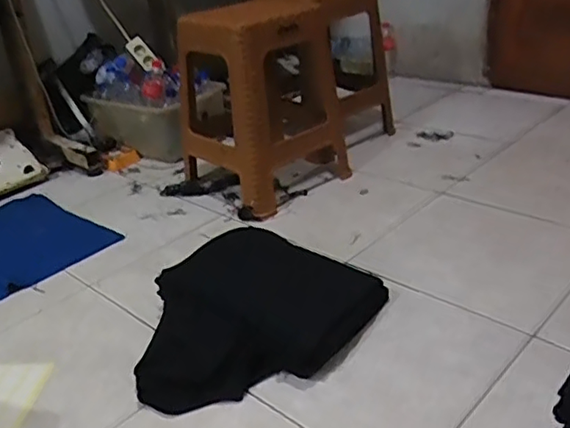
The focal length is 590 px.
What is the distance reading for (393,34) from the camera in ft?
6.88

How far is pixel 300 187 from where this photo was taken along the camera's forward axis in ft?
5.03

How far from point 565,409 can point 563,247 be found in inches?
22.70

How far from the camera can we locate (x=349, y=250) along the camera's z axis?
127.4 centimetres

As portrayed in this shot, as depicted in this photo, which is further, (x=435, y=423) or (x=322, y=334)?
(x=322, y=334)

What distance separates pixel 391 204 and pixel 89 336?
759 mm

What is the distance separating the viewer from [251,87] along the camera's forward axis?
51.67 inches

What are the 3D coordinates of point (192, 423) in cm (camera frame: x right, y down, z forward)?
(-13.6, 30.9, 85.7)

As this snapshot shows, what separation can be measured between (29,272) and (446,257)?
0.89 metres

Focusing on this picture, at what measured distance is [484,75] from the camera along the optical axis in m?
2.10

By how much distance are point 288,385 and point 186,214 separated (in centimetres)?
65.0

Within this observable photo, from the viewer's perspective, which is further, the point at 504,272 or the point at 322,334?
the point at 504,272

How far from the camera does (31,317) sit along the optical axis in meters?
1.14

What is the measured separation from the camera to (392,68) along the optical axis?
222.1 cm

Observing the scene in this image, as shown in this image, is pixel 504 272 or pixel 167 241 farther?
pixel 167 241

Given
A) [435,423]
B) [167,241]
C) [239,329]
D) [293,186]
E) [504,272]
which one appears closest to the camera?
[435,423]

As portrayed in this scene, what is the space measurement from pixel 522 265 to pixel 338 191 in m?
0.47

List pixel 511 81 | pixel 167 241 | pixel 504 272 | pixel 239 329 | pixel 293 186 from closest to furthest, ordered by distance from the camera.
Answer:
pixel 239 329 < pixel 504 272 < pixel 167 241 < pixel 293 186 < pixel 511 81

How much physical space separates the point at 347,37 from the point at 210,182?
965 mm

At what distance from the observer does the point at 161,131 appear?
167.1 cm

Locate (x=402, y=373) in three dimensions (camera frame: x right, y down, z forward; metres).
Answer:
(0.186, 0.253, 0.940)

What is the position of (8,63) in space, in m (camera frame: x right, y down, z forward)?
(-0.811, -0.441, 1.684)

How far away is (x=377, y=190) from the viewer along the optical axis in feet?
4.92
